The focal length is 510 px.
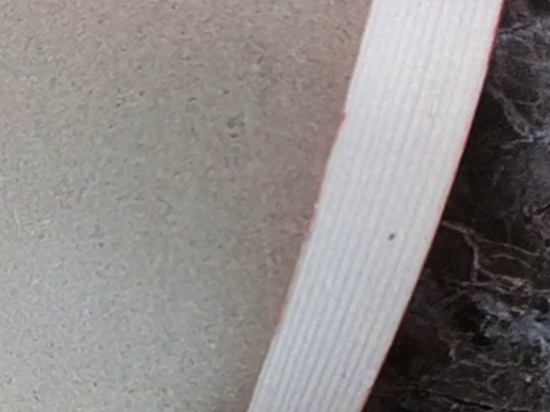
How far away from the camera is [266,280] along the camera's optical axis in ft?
0.28

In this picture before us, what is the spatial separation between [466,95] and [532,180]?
0.92 inches

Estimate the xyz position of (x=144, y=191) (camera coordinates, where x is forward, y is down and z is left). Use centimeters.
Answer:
(9.0, -0.3, 2.3)

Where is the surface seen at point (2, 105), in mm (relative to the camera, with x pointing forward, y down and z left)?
(98, -23, 58)

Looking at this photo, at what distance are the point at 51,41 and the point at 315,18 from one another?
0.05m

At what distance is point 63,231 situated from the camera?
96 mm

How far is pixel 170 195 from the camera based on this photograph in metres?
0.09

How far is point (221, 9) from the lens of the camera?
0.271ft

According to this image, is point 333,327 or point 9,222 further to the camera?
point 9,222

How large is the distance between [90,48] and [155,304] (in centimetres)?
5.0

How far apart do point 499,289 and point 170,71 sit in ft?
0.22

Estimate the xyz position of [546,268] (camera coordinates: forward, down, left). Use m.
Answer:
(0.075, 0.009, -0.044)

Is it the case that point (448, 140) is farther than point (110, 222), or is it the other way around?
point (110, 222)

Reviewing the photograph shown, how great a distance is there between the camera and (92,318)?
0.10 meters

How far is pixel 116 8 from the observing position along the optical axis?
3.46 inches

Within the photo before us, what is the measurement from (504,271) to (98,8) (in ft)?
0.28

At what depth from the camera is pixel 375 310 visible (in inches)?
2.56

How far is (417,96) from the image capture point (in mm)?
62

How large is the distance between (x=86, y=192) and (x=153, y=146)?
0.69 inches

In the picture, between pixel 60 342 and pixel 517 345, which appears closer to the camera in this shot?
pixel 517 345

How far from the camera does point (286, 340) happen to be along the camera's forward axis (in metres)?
0.07
